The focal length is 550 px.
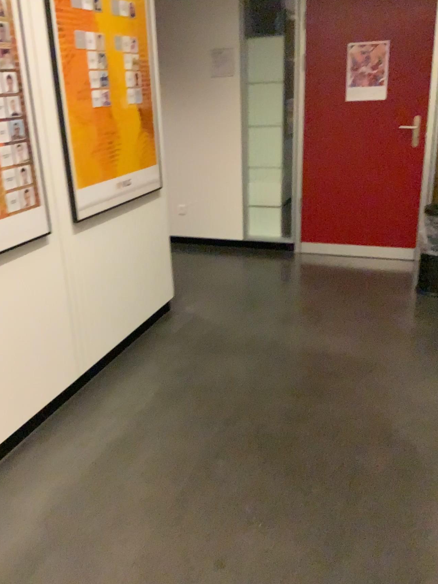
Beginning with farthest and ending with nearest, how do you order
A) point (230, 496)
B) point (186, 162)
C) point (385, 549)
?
point (186, 162) > point (230, 496) > point (385, 549)

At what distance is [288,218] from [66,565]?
360 centimetres

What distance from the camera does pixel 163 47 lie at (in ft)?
15.2

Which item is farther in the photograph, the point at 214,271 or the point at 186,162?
the point at 186,162

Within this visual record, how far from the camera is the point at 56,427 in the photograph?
8.03 ft

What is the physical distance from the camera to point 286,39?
4316mm

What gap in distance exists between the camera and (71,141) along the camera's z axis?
8.10ft

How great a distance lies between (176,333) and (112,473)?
131 cm

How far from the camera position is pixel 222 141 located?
187 inches

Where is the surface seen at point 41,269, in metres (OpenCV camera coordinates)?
(-0.78, -0.10, 2.37)

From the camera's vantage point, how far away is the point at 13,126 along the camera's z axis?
2076 mm

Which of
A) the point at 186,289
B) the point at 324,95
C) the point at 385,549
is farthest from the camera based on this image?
the point at 324,95

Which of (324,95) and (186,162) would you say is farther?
(186,162)

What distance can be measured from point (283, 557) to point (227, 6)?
13.3 ft

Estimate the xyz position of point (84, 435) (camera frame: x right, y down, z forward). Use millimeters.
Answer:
(-587, 624, 2396)

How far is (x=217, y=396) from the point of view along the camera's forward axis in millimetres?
2679

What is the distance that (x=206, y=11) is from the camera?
173 inches

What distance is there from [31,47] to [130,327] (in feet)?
5.27

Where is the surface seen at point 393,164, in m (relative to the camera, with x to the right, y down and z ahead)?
(1.38, -1.01, 4.32)

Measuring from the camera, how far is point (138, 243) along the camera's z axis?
3206mm

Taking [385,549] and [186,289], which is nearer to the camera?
[385,549]

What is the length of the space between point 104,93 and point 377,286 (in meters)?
2.36

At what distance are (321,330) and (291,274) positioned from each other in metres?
1.01
